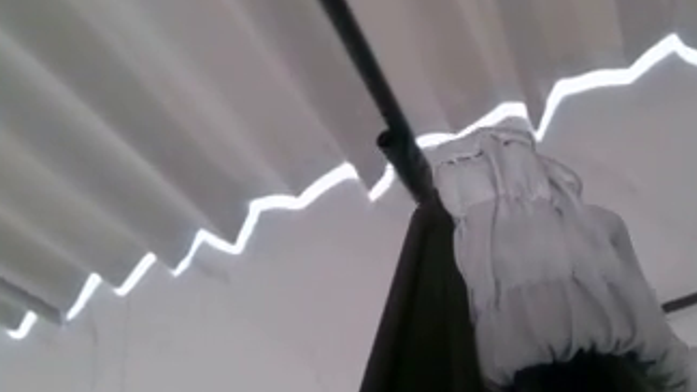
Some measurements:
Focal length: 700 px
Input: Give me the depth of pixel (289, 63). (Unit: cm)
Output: 141.4 cm
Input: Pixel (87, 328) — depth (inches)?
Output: 71.7 in
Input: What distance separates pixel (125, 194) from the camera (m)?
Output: 1.646 m
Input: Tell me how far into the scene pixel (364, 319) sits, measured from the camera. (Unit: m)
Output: 1.493 m
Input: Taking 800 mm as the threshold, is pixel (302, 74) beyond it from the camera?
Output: Yep
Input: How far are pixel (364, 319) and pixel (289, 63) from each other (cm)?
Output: 55.4 cm
